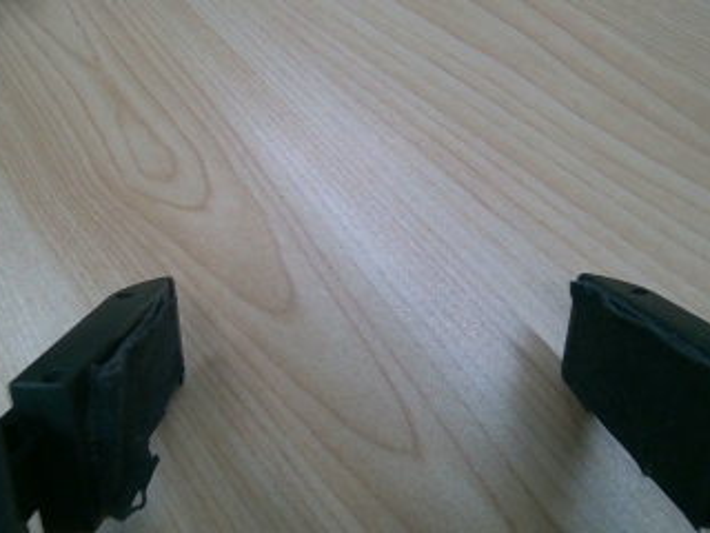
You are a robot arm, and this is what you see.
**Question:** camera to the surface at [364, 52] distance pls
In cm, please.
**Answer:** roughly 15.1 cm

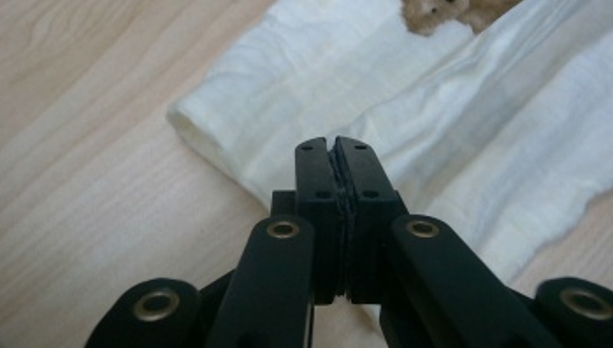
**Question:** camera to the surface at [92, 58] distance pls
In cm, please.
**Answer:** roughly 17.0 cm

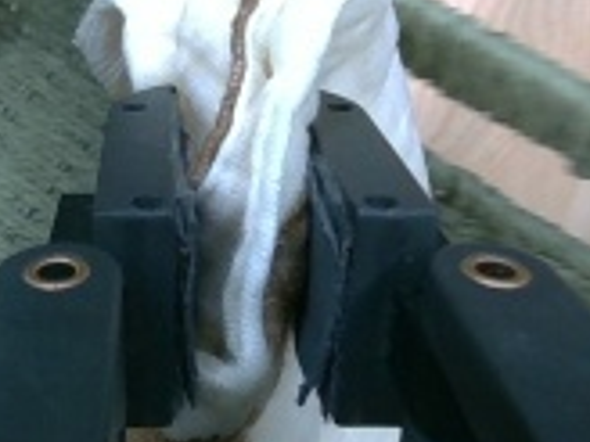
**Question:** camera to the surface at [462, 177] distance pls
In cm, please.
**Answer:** roughly 18.1 cm

